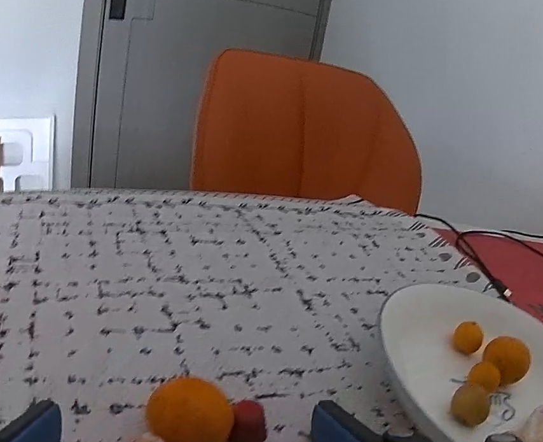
Input: The point at (x=75, y=273) — depth? Roughly is fine.
Output: 33 centimetres
Input: The point at (x=79, y=362) — depth? Roughly is fine.
Output: 24 centimetres
Input: The point at (x=412, y=316) — depth? Roughly is fine.
Output: 33 centimetres
